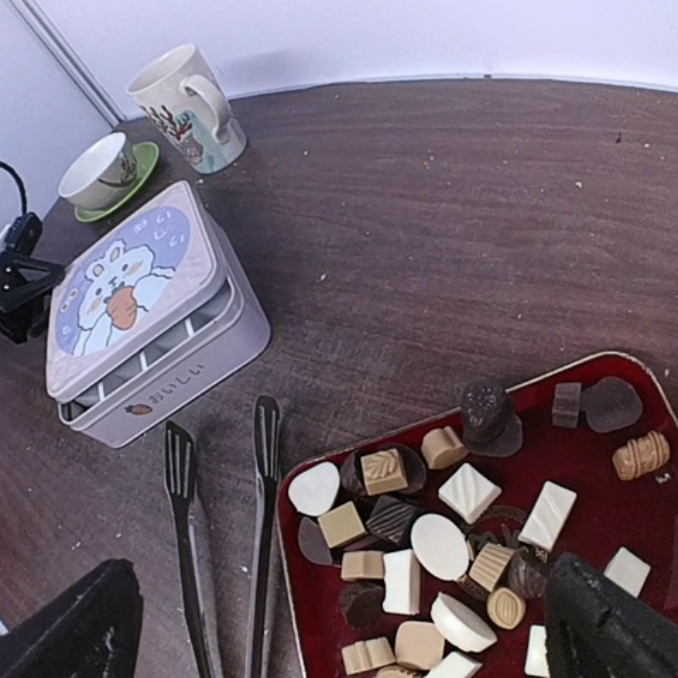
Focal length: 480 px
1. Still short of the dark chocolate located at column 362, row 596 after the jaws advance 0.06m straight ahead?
Yes
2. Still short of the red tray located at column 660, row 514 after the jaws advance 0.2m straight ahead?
No
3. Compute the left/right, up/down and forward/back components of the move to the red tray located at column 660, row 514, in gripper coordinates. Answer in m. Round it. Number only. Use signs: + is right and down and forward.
(+0.18, +0.09, +0.09)
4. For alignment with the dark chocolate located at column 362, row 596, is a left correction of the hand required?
No
